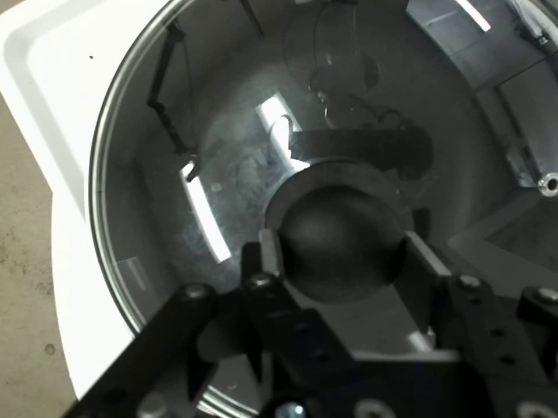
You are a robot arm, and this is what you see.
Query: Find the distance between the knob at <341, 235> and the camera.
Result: approx. 158 mm
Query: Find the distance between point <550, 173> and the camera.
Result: approx. 205 mm
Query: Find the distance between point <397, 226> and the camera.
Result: approx. 162 mm
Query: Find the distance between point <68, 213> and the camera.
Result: approx. 329 mm
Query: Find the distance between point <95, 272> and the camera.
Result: approx. 343 mm
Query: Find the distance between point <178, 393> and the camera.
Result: approx. 92 mm
